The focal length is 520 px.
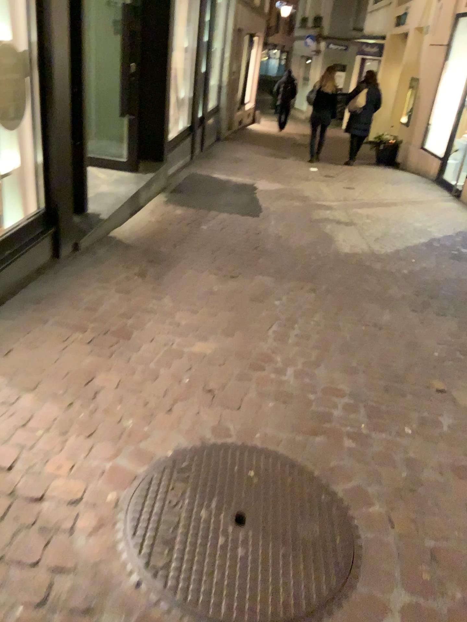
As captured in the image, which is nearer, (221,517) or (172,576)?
(172,576)

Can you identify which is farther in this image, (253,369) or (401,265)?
(401,265)

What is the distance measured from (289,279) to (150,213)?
169cm

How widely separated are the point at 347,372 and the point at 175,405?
93 centimetres

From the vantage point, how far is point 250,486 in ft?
5.69

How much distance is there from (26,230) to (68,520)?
1.89 m

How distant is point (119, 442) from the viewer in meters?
1.84

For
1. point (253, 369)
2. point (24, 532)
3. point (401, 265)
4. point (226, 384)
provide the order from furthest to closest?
point (401, 265) → point (253, 369) → point (226, 384) → point (24, 532)

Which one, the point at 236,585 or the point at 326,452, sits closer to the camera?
the point at 236,585

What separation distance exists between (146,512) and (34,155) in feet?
7.28

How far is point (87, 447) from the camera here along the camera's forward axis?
70.5 inches

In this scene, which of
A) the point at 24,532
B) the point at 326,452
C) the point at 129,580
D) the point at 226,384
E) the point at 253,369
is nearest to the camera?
the point at 129,580

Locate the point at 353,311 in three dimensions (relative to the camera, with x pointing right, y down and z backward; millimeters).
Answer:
(774, 44, -3342)

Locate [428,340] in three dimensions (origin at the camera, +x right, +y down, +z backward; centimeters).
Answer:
(115, 21, -305)

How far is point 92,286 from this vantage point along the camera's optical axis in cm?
307

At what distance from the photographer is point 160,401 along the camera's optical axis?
2.11m

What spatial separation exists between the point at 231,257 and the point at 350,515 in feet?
8.41

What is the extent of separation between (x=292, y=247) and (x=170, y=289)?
1.59 meters

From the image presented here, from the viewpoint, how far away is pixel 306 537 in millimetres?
1553

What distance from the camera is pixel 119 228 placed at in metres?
4.21

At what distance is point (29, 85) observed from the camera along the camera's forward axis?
2816 millimetres

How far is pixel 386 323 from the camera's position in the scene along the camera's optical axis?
10.6 feet

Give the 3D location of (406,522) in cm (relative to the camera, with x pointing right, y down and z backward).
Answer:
(56, 70, -167)
